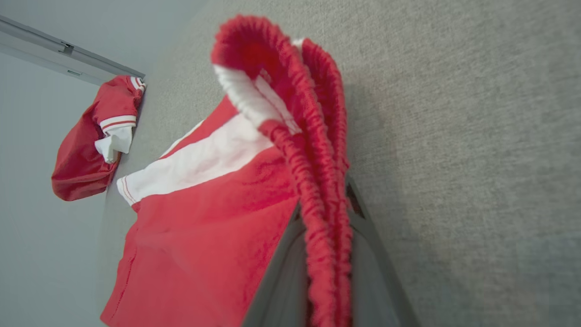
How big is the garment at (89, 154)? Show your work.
Physical span ≈ 25.6 cm
Edge pixels: (64, 199), (136, 77)
Apparent span = √((136 - 64)² + (199 - 77)²) = 142 px
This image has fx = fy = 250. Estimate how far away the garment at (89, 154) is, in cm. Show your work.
Distance from the camera = focal length × physical span / apparent span = 250 × 25.6 / 142 = 45.1 cm
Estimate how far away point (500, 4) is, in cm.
9.5
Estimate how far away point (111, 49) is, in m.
0.851
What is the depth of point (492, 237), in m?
0.085
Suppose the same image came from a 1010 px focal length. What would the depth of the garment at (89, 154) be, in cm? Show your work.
Distance from the camera = focal length × physical span / apparent span = 1010 × 25.6 / 142 = 182.1 cm
